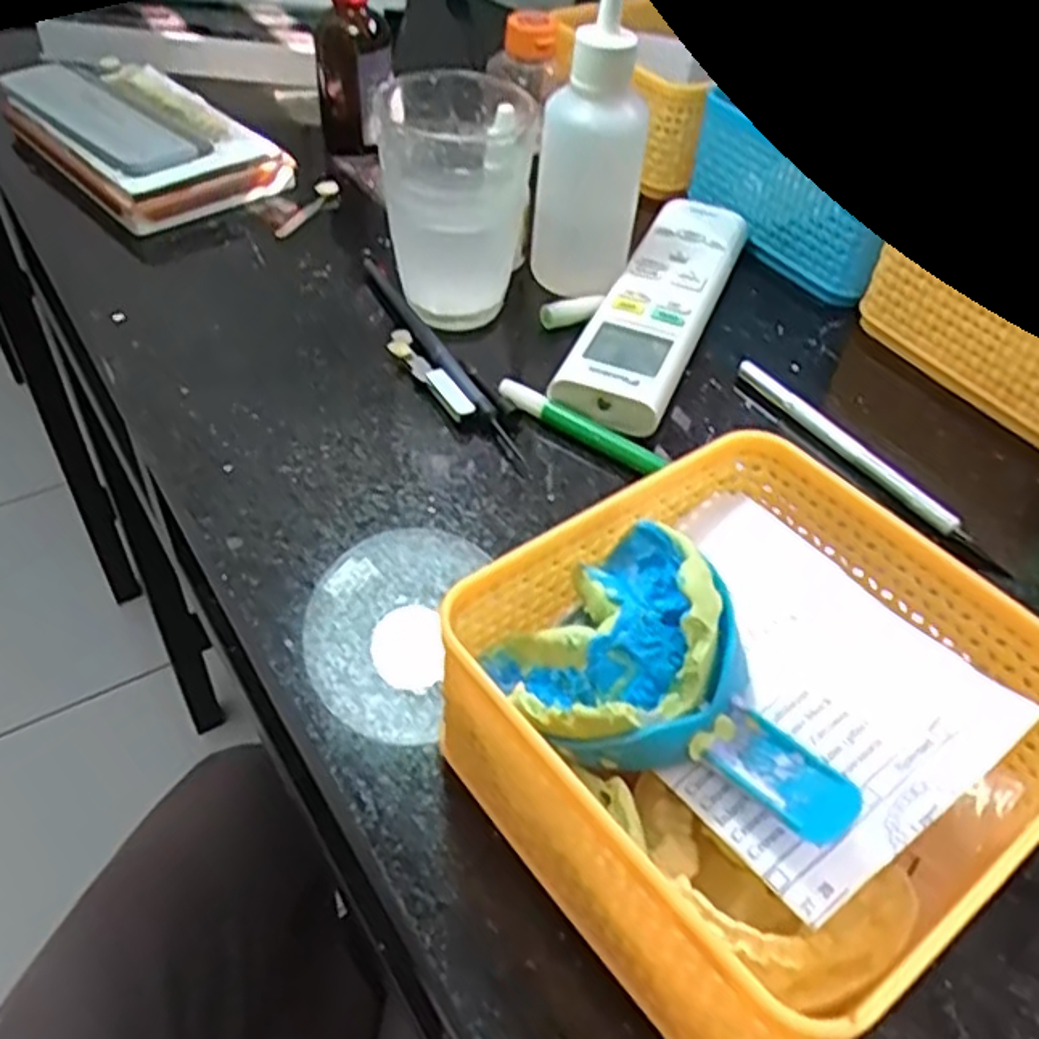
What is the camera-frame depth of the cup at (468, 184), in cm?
40.3
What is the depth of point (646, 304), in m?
0.41
